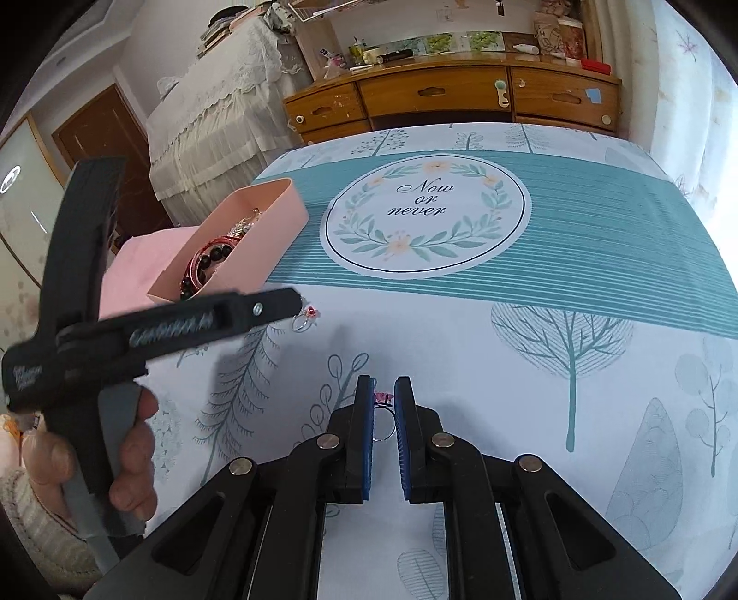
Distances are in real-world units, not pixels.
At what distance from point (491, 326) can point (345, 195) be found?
0.23 metres

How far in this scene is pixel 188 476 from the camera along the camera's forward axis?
158 mm

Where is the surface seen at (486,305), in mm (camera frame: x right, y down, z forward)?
(69, -7, 175)

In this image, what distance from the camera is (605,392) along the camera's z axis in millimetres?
120

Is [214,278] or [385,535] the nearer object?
[385,535]

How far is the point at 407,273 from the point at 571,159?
0.27m

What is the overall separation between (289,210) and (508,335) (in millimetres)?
232

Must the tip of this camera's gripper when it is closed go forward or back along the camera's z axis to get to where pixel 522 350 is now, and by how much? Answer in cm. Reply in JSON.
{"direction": "forward", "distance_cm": 2.2}

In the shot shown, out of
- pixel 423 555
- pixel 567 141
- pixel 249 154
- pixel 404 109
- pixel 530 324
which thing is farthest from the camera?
pixel 249 154

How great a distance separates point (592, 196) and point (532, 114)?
69.9 cm

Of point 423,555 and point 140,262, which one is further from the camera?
point 140,262

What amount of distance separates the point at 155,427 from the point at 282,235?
9.13 inches

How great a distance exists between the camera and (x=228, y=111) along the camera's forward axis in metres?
0.88

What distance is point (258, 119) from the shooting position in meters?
0.90

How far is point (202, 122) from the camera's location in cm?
98.2

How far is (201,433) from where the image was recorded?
177 millimetres

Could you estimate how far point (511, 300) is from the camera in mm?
172

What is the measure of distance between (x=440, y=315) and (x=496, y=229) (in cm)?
9.6

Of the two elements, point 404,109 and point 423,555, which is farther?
point 404,109

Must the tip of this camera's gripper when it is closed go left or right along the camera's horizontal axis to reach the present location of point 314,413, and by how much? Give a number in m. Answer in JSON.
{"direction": "left", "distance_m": 0.042}

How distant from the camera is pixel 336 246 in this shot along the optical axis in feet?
0.83

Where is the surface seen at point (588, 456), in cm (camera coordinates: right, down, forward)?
(10.9, 7.3, 10.5)

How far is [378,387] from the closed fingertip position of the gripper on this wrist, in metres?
0.04

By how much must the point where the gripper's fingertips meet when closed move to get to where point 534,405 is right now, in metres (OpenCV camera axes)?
(0.082, 0.011, 0.002)

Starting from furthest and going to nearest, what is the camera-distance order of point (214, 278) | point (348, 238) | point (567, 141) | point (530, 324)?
point (567, 141) > point (348, 238) > point (214, 278) > point (530, 324)

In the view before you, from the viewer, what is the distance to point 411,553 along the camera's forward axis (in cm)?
10.5

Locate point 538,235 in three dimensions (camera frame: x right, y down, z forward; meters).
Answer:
(0.127, -0.066, 0.196)
